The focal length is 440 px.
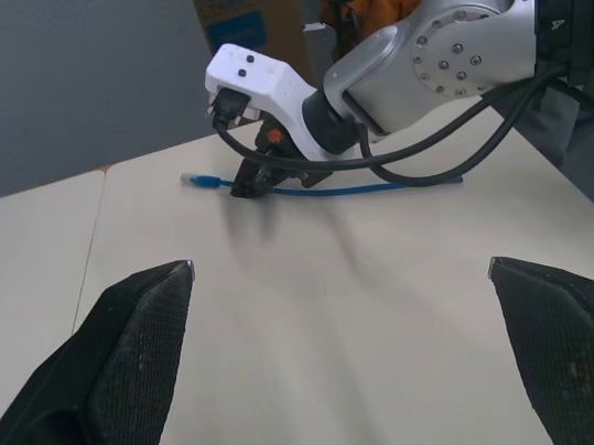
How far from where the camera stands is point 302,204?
365 millimetres

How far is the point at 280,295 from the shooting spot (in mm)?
306

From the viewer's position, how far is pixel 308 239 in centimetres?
33.6

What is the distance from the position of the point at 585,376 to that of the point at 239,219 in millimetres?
319

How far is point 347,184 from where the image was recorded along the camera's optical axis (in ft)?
1.22

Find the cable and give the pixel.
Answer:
(359, 190)

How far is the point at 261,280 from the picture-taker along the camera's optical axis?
31.9cm

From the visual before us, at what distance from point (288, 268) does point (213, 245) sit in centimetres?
7.3

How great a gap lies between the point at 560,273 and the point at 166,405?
7.9 cm

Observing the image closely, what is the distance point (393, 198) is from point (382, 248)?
0.05 metres

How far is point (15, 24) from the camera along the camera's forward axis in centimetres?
56.3

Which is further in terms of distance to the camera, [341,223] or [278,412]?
[341,223]

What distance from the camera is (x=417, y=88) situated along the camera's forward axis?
253 millimetres

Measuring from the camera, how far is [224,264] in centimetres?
34.0

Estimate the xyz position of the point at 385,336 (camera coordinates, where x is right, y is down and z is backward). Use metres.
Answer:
(0.054, 0.070, -0.263)

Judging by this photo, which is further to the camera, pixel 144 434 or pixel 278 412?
pixel 278 412

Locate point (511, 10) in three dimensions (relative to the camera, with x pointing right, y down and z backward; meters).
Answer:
(0.102, -0.101, -0.203)
